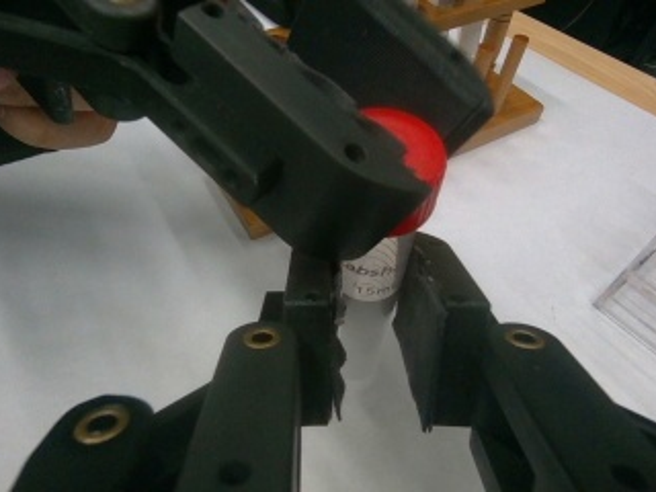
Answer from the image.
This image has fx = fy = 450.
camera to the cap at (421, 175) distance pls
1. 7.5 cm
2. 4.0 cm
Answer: 1
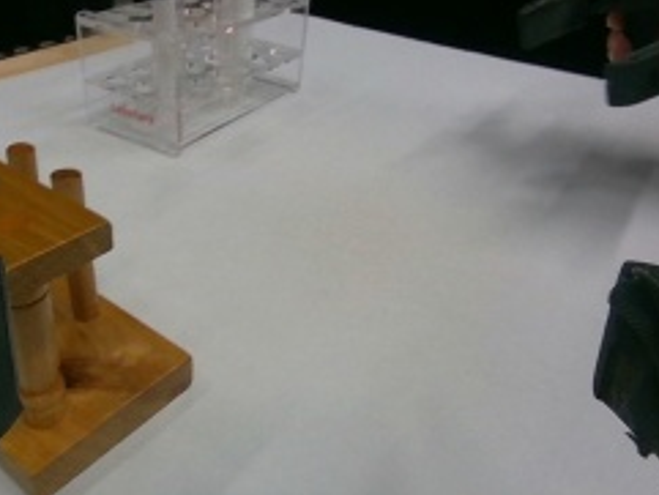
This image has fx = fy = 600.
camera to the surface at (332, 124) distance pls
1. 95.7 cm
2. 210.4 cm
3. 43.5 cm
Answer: 3
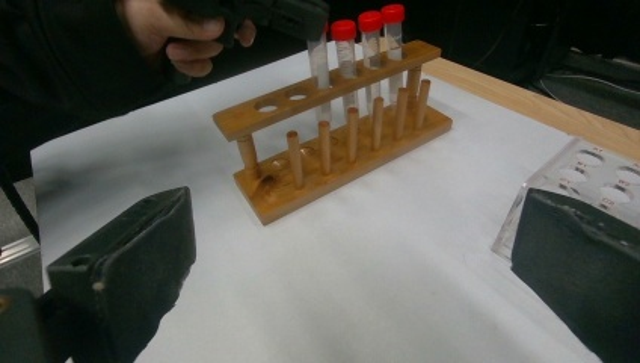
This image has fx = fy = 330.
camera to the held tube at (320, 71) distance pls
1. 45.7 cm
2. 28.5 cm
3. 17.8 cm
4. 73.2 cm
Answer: 2
